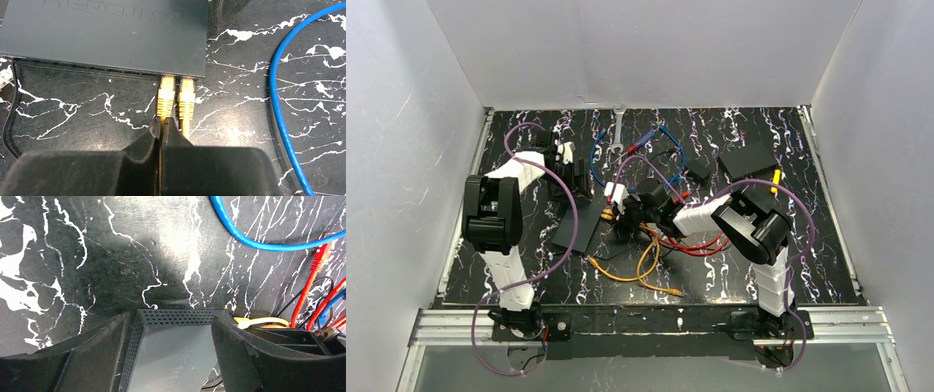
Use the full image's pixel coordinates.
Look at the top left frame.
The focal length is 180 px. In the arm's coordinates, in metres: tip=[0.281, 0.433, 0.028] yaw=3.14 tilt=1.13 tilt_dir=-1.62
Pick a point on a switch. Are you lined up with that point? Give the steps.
Switch: pixel (102, 36)
Spot straight below the gripper: (163, 121)
Offset right in the picture ≈ -0.050 m
Offset up in the picture ≈ 0.063 m
Picture right, in the arm's axes = (cos(yaw), sin(yaw)) = (cos(3.14), sin(3.14)) = (-1.000, 0.002)
Picture up, in the arm's axes = (-sin(yaw), cos(yaw)) = (-0.002, -1.000)
Move = offset right · picture right + offset up · picture up = -0.050 · (-1.000, 0.002) + 0.063 · (-0.002, -1.000) = (0.050, -0.063) m
New position = tip + move = (0.281, 0.433) + (0.050, -0.063) = (0.331, 0.370) m
Length of the move = √(0.050² + (-0.063)²) = 0.080 m
Lined up (within 0.02 m)? 0.080 ≥ 0.02, so no
